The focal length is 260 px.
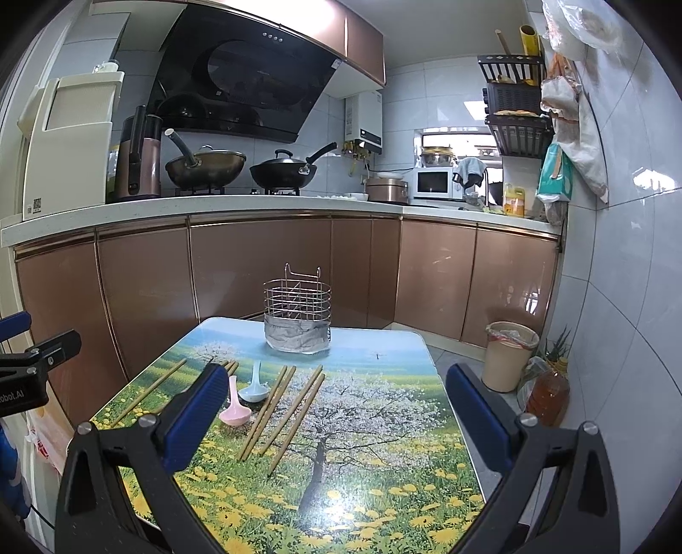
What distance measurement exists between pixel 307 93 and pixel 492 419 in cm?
148.6

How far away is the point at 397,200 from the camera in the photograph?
1.761m

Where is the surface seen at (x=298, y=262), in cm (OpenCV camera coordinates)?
(-14.0, -8.7, 92.5)

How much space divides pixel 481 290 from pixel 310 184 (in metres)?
1.219

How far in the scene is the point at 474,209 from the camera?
1551mm

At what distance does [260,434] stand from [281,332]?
0.786 feet

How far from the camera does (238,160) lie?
830 millimetres

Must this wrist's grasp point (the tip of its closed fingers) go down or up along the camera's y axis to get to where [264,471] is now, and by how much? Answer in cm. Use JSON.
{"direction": "down", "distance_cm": 19.2}

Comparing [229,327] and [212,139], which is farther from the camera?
[212,139]

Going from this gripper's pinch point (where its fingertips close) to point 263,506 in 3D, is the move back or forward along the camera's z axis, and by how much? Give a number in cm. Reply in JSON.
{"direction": "forward", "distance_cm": 7.6}

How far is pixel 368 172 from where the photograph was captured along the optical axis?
1.998m

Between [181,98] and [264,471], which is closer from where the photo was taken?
[264,471]

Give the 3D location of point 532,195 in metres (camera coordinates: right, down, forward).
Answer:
(1.264, -0.594, 1.277)

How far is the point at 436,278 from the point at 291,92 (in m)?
1.257

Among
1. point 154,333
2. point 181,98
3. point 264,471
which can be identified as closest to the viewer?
point 264,471

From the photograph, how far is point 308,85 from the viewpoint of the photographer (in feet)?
3.419

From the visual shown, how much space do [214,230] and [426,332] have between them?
1266mm

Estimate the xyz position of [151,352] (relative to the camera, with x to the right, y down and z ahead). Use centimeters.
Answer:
(-50.8, 17.9, 56.8)

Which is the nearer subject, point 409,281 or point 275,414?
point 275,414

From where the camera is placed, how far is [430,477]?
24.6 cm

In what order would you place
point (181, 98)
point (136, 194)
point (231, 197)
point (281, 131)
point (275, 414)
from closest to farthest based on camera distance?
point (275, 414), point (136, 194), point (231, 197), point (181, 98), point (281, 131)

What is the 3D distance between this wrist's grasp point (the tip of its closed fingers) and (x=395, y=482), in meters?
0.241

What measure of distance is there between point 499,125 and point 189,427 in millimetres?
1476

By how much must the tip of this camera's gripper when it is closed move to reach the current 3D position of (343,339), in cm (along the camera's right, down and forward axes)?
(1.3, 8.9, 48.8)

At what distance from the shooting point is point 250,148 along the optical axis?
1215 mm

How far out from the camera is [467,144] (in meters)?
1.587

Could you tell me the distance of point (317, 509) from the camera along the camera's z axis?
0.210 metres
